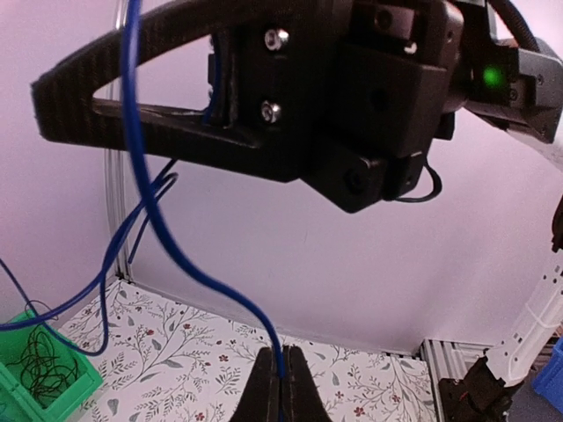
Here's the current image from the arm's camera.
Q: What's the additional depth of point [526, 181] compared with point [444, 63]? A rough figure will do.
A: 36 centimeters
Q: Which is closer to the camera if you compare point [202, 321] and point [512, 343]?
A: point [512, 343]
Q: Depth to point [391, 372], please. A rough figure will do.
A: 48 centimeters
